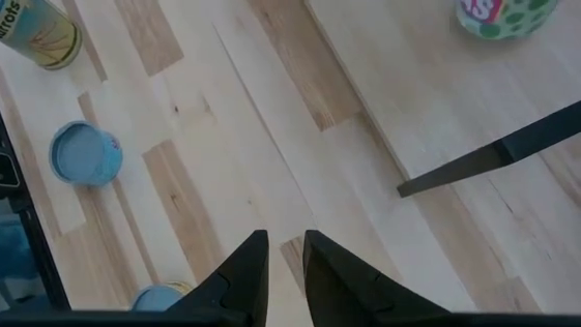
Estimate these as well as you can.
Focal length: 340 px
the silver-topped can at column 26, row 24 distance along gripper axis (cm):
27.4
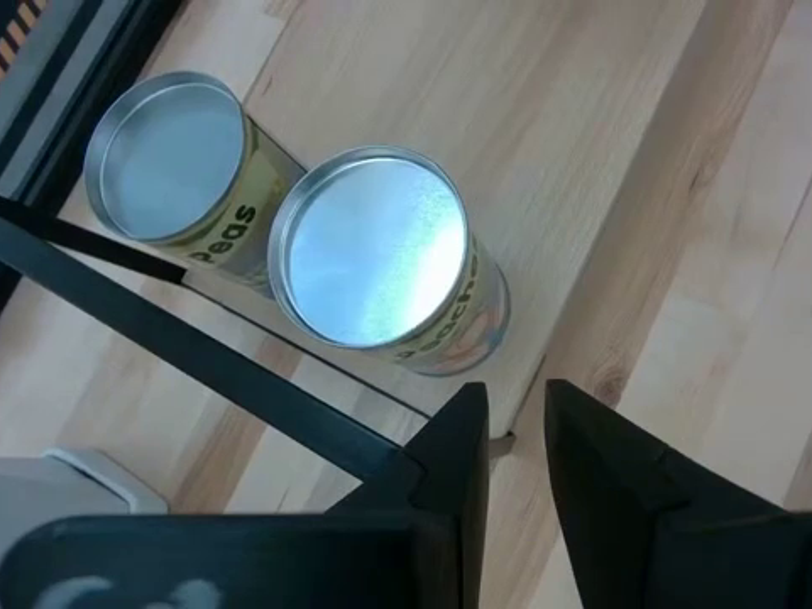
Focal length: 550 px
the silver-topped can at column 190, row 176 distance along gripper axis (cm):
10.6
